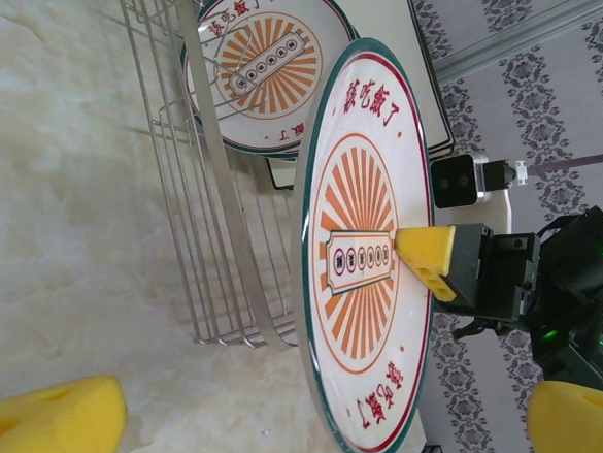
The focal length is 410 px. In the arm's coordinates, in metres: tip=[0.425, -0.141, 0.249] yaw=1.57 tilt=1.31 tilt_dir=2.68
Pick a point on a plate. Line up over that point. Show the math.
Plate: at (361, 268)
Where the gripper would land: left of the image
Error right in the image ~ 0.083 m
Error up in the image ~ 0.088 m
Image right, in the arm's axes = (cos(yaw), sin(yaw)) = (cos(1.57), sin(1.57)) = (0.001, 1.000)
Image up, in the arm's axes = (-sin(yaw), cos(yaw)) = (-1.000, 0.001)
Move = error right * image right + error up * image up = 0.083 * (0.001, 1.000) + 0.088 * (-1.000, 0.001) = (-0.088, 0.083) m
Goal = tip + move = (0.425, -0.141) + (-0.088, 0.083) = (0.337, -0.058) m
Distance to move = sqrt((-0.088)**2 + 0.083**2) = 0.121 m
Lined up already (within 0.02 m)? 0.121 >= 0.02, so no
